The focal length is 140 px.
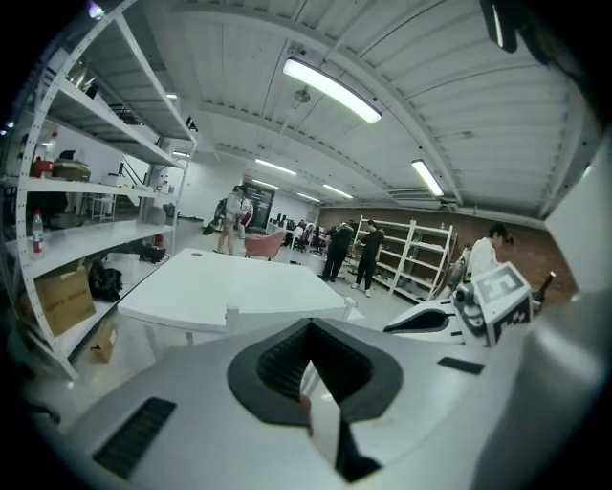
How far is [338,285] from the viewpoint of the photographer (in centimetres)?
302.5

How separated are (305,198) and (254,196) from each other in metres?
1.889

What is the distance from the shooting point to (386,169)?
2947 millimetres

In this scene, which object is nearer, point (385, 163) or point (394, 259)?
point (385, 163)

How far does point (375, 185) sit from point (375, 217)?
160.9 centimetres

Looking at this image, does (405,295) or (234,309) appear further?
(405,295)

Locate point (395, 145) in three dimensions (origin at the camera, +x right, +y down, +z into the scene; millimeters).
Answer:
(1567, -1783, 2022)

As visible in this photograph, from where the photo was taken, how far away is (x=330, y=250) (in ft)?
10.087

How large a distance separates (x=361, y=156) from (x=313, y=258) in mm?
2623

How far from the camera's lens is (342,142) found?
98.94 inches

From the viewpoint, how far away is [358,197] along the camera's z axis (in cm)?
503.9

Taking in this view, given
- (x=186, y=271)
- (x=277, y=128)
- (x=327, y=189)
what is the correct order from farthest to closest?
(x=327, y=189)
(x=277, y=128)
(x=186, y=271)

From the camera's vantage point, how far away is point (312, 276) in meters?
0.927

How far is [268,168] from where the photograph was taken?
15.568 feet

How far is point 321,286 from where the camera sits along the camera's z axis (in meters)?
0.788

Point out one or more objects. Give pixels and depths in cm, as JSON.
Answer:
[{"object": "table", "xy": [219, 288], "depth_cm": 48.4}]

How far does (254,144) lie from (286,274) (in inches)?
165.81

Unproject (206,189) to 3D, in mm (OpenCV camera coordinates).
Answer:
(-3724, -2096, 4456)
